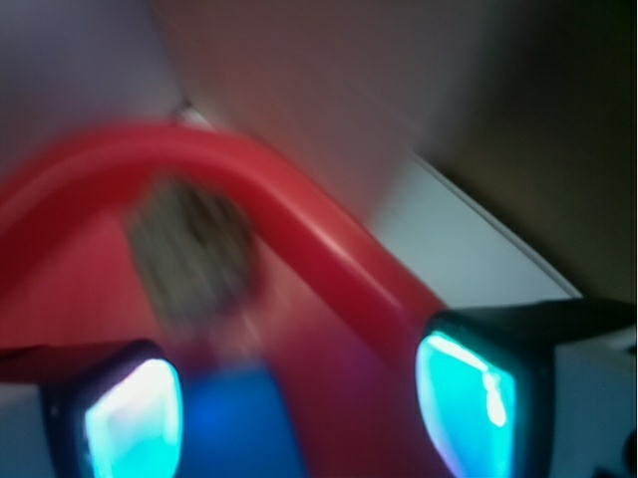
blue block pixel: x=233, y=417
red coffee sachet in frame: Nope
